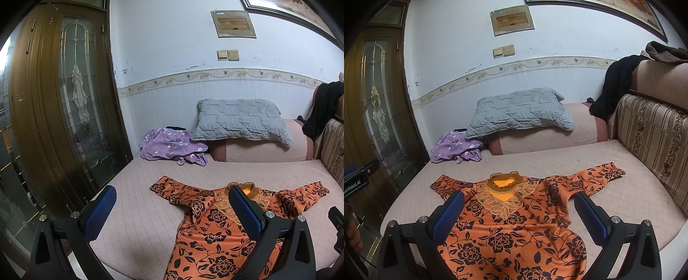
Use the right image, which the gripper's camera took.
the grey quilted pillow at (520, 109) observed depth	81.6cm
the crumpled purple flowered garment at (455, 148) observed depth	84.6cm
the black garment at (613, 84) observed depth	70.0cm
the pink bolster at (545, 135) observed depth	85.2cm
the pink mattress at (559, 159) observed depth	68.7cm
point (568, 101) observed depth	104.6cm
